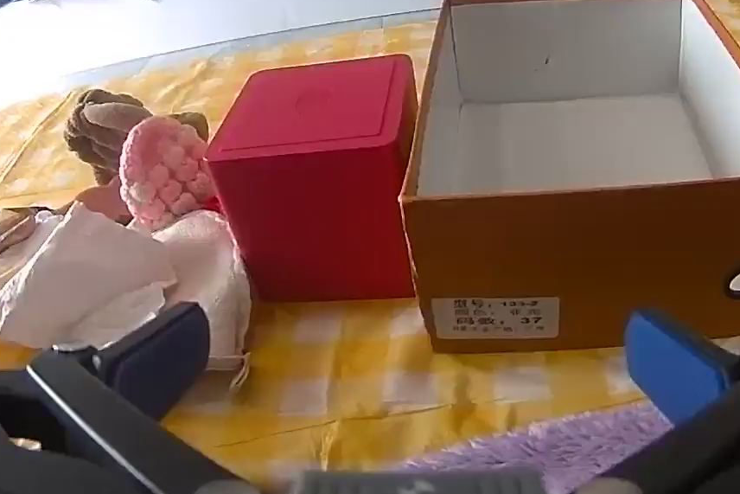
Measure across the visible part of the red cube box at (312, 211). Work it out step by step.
Physical size ≈ 15.8 cm
Edge pixels: (312, 64), (312, 301)
Size in the image = 301 - 64 = 237 px
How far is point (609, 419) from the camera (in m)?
0.23
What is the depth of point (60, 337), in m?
0.39
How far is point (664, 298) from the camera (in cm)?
32.0
